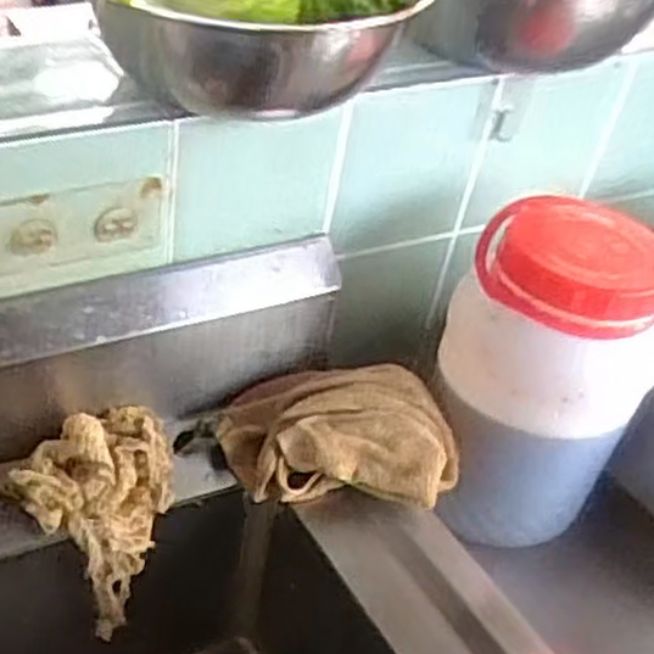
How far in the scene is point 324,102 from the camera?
69.3 centimetres

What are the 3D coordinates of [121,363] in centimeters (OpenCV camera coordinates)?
(-16.9, 3.0, 72.8)

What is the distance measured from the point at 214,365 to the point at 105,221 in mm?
162

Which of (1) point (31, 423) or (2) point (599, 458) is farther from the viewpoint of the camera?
(2) point (599, 458)

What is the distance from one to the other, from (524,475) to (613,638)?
0.170m

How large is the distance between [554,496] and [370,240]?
283 millimetres

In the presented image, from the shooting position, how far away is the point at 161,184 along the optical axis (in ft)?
2.268

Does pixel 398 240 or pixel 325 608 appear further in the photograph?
pixel 398 240

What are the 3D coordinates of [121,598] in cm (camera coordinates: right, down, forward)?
(-17.6, 23.2, 73.4)

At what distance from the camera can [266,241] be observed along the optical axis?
0.781 m

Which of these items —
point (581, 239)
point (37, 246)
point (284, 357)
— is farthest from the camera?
point (284, 357)

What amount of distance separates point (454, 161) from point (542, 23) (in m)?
0.123

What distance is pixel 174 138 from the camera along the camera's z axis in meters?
0.671

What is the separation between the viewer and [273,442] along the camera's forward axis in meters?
0.746

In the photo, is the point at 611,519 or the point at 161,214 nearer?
the point at 161,214

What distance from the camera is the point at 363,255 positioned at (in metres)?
0.853

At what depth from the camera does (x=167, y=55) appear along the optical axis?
63.2 cm

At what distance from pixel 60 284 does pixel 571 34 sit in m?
0.438

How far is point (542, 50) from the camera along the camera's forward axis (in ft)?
2.584

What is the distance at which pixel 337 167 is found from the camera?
76.1 cm

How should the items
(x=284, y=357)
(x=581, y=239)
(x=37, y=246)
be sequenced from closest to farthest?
1. (x=37, y=246)
2. (x=581, y=239)
3. (x=284, y=357)

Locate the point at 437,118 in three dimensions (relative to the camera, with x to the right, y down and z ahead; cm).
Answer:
(8.6, -16.4, 79.7)

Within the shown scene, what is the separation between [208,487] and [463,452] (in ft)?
0.741
